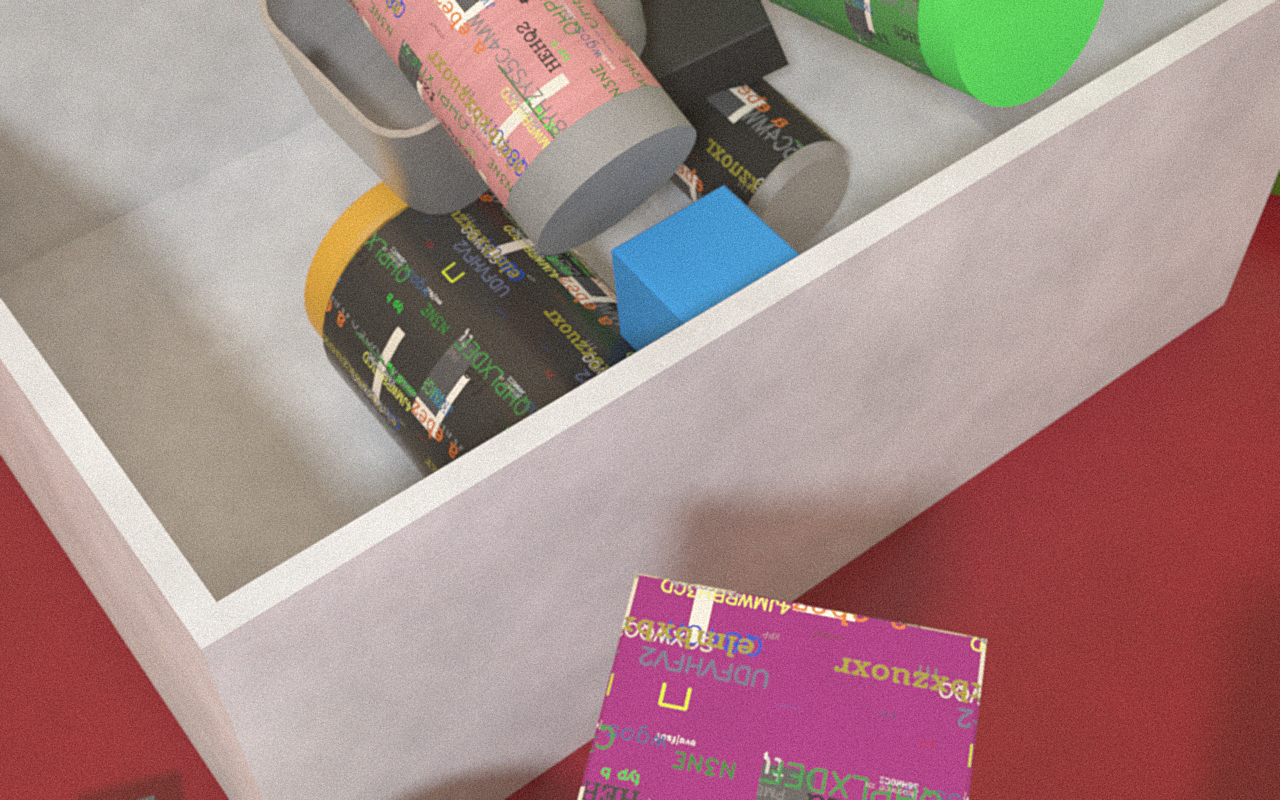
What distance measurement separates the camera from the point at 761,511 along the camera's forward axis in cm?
52.6

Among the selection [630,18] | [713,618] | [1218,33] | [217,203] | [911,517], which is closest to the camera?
[713,618]

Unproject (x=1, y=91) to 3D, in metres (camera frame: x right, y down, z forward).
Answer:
(-0.224, -0.108, 0.617)

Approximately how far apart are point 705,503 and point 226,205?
0.288 m

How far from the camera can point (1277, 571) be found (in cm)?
59.7

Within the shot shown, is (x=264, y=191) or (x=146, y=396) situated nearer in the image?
(x=146, y=396)

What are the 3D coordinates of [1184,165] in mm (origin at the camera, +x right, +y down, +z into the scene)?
(172, -74, 555)

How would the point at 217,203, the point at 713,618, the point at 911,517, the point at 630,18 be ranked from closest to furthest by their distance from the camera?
the point at 713,618
the point at 630,18
the point at 911,517
the point at 217,203

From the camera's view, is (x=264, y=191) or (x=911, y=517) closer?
(x=911, y=517)

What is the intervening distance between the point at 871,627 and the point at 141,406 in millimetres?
368

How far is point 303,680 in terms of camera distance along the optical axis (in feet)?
1.388

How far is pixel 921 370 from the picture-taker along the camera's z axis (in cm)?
53.2

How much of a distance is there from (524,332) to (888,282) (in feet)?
0.399

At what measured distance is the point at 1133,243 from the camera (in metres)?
0.571

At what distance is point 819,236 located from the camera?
685mm

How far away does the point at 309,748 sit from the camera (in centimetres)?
44.7

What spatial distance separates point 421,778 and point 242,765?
66 millimetres

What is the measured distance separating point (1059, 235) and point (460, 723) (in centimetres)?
22.9

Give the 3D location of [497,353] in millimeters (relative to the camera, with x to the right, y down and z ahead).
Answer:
(-44, -14, 540)

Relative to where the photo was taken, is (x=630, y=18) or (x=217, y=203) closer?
(x=630, y=18)

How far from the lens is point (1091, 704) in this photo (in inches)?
22.31

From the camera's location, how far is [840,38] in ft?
2.473

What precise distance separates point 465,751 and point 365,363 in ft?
0.446
